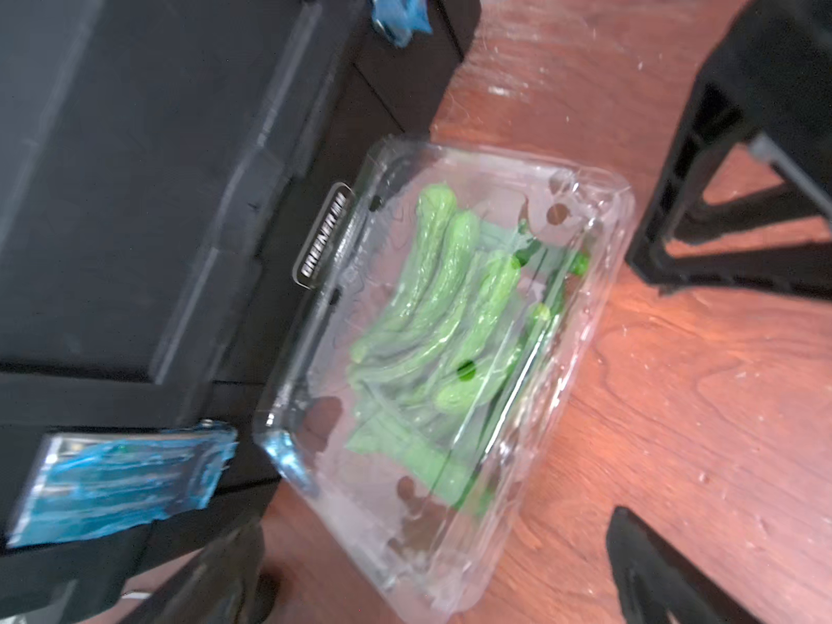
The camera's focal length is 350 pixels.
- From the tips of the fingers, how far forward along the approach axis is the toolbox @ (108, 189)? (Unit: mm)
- Approximately 64 millimeters.
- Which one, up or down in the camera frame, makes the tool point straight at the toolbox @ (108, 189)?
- Up.
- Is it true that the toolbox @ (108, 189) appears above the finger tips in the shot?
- Yes.
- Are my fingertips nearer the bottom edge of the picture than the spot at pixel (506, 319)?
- Yes.
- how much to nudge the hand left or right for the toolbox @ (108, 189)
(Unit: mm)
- 113 millimeters to the left.
